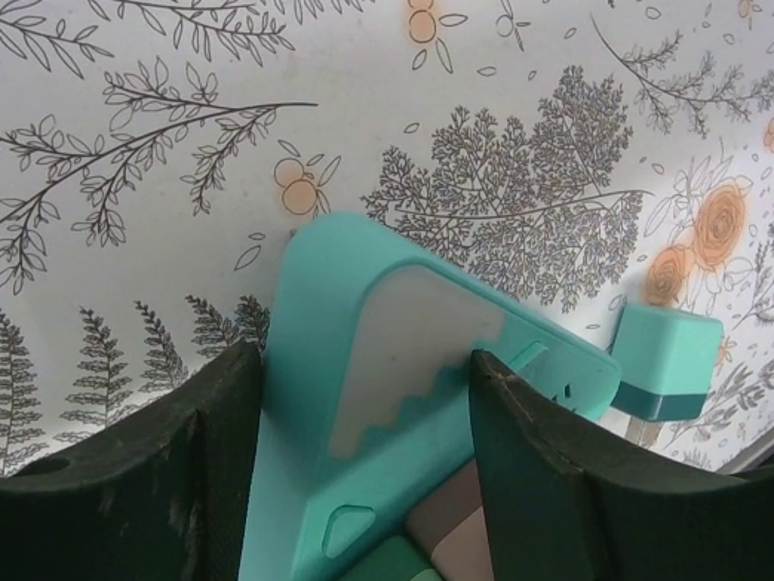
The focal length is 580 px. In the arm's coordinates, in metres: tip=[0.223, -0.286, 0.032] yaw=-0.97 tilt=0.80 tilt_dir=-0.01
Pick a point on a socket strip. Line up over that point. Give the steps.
Socket strip: at (312, 313)
Going straight down, the gripper lands at: (362, 358)
Gap right in the picture ≈ -0.018 m
Gap up in the picture ≈ 0.017 m
Picture right, in the arm's axes = (cos(yaw), sin(yaw)) = (cos(-0.97), sin(-0.97)) = (0.565, -0.825)
Picture up, in the arm's axes = (-sin(yaw), cos(yaw)) = (0.825, 0.565)
Move = gap right × picture right + gap up × picture up = -0.018 × (0.565, -0.825) + 0.017 × (0.825, 0.565) = (0.004, 0.024) m
New position = tip + move = (0.223, -0.286) + (0.004, 0.024) = (0.227, -0.262) m
Distance to move = √(0.004² + 0.024²) = 0.024 m
Lined up already (within 0.02 m)? 0.024 ≥ 0.02, so no
